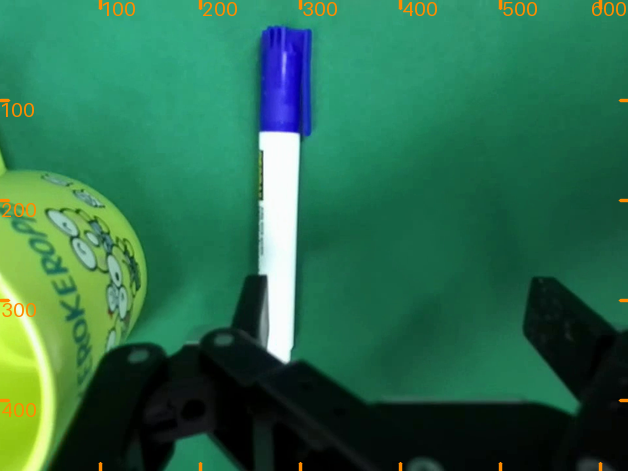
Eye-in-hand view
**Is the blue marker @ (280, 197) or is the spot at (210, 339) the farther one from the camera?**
The blue marker @ (280, 197)

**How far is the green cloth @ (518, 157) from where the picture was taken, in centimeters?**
20.2cm

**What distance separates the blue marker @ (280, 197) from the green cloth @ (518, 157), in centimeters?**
10.2cm

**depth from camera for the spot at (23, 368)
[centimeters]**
18.5cm

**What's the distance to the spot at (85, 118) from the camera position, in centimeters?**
18.2cm

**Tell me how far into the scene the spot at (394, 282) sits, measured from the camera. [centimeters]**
20.9cm

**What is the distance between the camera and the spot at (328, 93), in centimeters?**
18.8cm

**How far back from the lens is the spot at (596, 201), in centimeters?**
21.0cm

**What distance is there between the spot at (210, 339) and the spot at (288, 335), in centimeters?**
8.7cm

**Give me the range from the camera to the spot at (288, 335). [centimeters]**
19.9cm

